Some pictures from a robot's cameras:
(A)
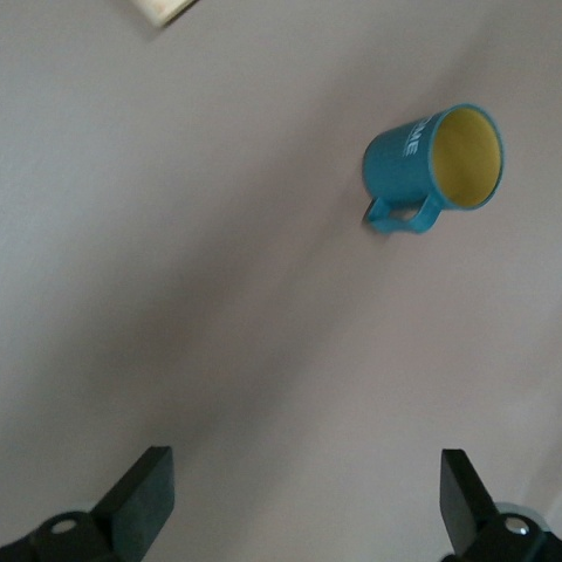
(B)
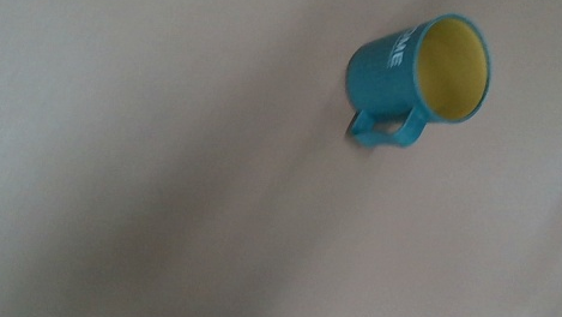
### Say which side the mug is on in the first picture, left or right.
Right.

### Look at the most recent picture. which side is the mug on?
Right.

